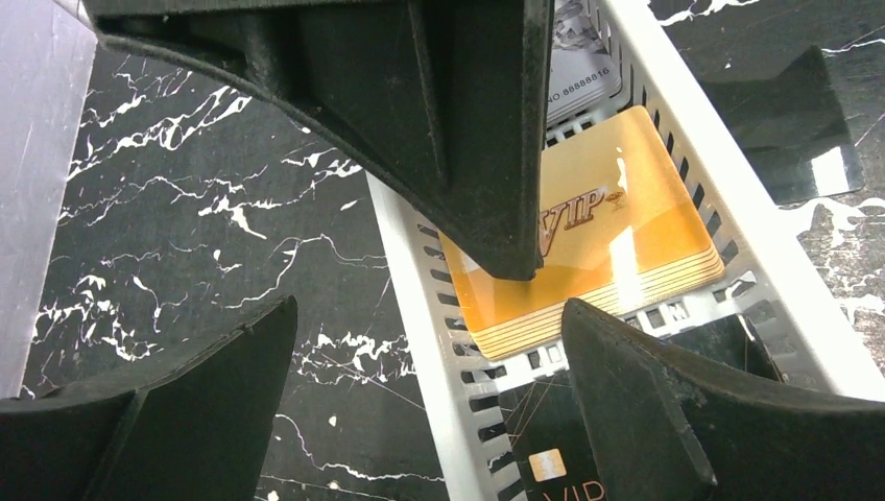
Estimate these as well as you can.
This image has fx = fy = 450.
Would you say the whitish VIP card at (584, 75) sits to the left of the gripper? Nope.
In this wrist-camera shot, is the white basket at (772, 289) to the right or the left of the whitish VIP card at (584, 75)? Right.
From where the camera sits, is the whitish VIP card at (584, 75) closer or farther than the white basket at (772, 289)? Farther.
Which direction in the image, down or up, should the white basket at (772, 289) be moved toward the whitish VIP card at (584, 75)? Up.
